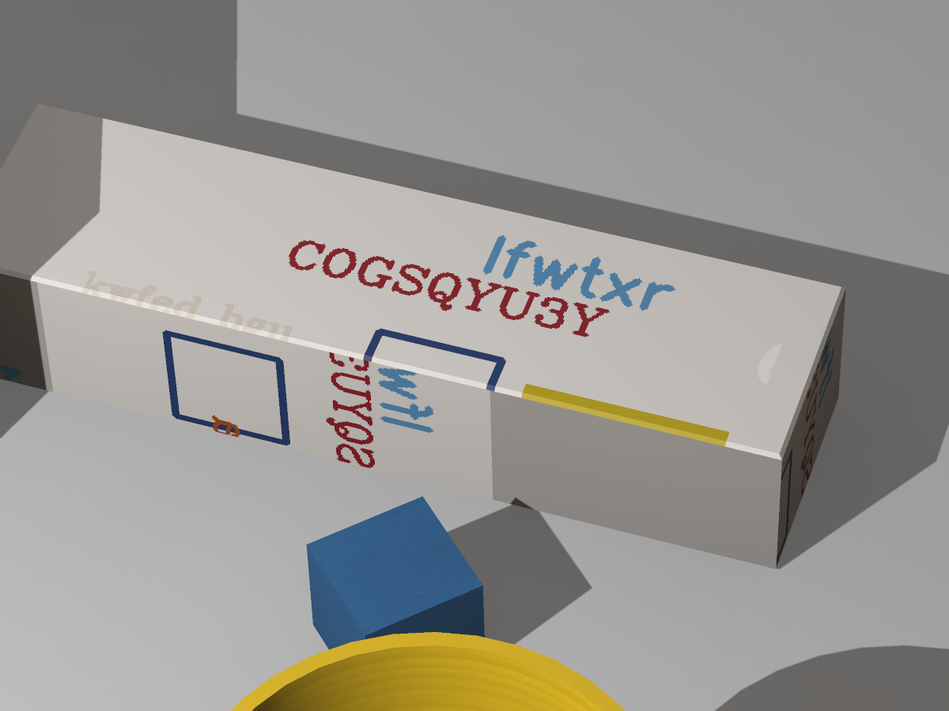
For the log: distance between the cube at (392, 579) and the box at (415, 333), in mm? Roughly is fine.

58 mm

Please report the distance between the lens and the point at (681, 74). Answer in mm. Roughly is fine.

952 mm

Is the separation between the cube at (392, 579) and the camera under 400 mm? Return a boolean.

False

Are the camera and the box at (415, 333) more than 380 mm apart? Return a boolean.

True

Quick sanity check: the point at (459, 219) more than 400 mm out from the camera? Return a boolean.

True

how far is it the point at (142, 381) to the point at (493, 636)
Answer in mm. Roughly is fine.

97 mm

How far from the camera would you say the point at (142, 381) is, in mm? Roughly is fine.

877 mm

